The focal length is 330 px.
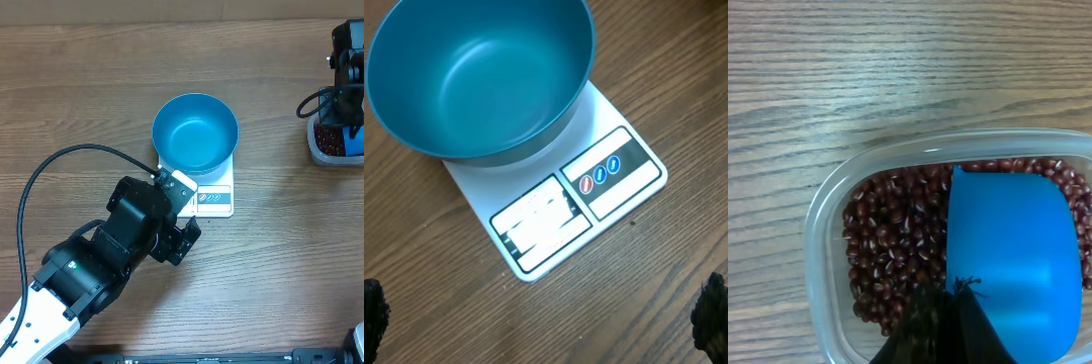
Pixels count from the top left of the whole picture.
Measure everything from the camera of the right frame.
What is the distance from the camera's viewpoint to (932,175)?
0.547ft

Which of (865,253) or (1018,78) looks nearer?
(865,253)

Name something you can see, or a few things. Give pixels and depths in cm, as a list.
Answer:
- scoop [1015,264]: 10.5 cm
- beans [895,243]: 16.9 cm
- tub [824,232]: 13.9 cm

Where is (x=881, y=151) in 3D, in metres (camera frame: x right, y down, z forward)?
(-0.011, -0.013, 0.138)

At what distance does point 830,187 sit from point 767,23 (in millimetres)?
117

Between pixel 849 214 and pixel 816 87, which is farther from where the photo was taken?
pixel 816 87

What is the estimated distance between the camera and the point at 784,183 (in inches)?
8.06

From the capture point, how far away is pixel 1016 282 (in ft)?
0.339

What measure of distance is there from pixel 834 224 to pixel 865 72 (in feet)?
0.323

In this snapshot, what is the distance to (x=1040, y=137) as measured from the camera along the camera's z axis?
5.59 inches

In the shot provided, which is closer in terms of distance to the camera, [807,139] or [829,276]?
[829,276]

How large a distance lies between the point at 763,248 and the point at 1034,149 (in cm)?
16.7

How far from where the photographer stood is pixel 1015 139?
0.141 meters

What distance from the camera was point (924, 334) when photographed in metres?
0.064

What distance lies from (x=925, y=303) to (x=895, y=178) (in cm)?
9.5

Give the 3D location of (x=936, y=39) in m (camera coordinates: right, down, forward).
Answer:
(0.017, -0.087, 0.199)

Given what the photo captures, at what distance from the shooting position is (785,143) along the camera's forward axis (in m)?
0.202

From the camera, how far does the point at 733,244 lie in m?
0.207
